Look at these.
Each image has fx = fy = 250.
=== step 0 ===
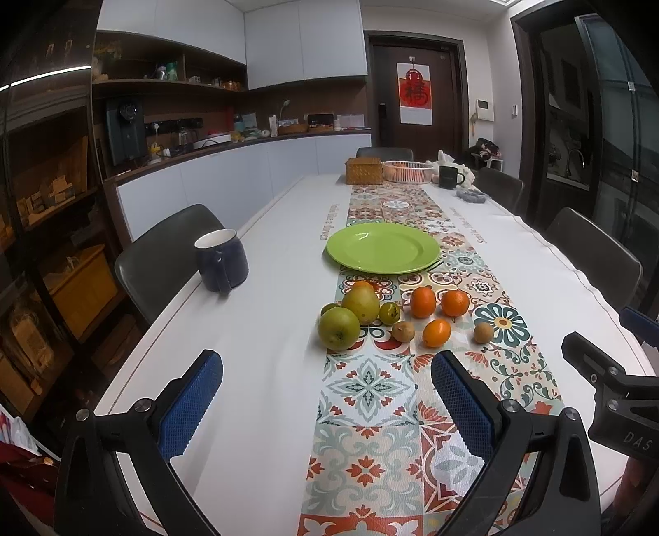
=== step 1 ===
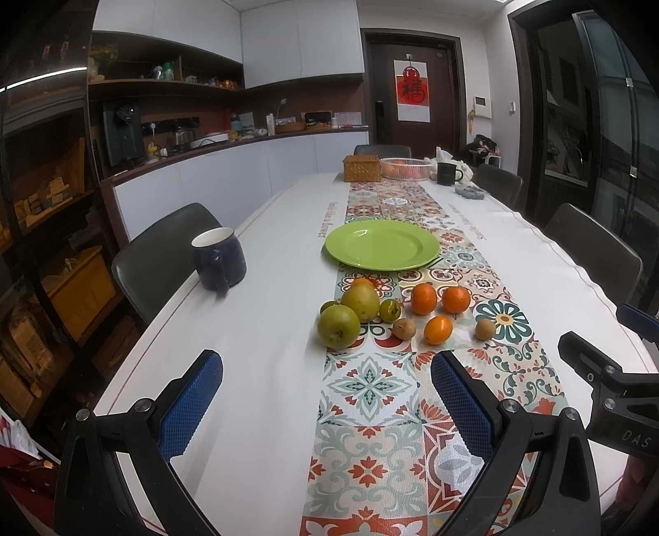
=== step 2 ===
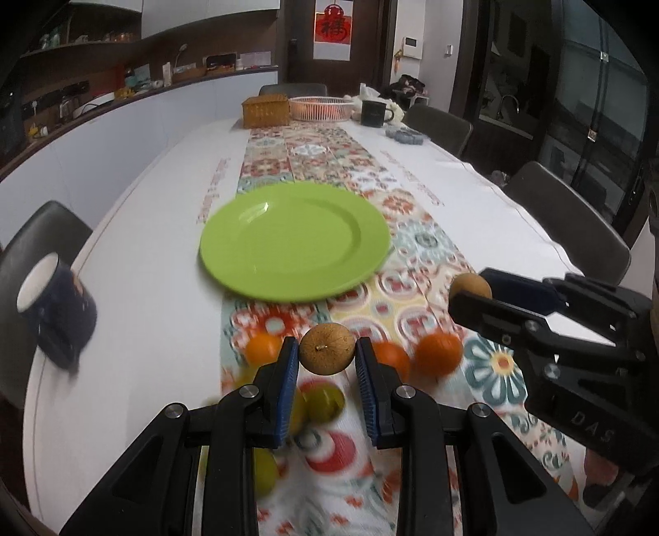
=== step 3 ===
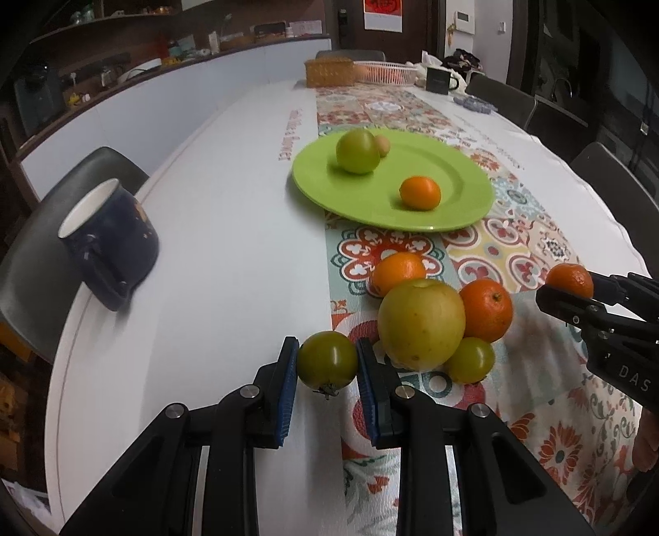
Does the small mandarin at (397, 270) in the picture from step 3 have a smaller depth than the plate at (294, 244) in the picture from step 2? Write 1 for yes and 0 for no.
1
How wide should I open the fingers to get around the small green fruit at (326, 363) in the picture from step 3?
1.1 inches
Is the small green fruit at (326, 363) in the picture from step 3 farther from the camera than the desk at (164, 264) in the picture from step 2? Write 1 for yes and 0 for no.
0
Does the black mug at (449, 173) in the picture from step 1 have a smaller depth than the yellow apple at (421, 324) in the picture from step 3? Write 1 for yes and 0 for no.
0
